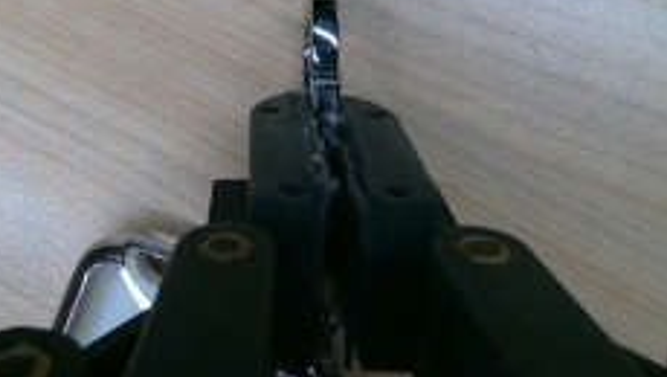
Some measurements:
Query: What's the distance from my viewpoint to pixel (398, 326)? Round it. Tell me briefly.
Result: The estimated depth of pixel (398, 326) from the camera is 8 cm.
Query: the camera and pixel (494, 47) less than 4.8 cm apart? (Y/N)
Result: N
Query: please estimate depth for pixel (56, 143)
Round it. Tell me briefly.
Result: Looking through the camera, pixel (56, 143) is about 11 cm away.
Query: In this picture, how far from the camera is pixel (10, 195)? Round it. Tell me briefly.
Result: Pixel (10, 195) appears at a camera distance of 11 cm.
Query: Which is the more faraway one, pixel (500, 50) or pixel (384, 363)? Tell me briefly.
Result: Of pixel (500, 50) and pixel (384, 363), the camera is farther from pixel (500, 50).
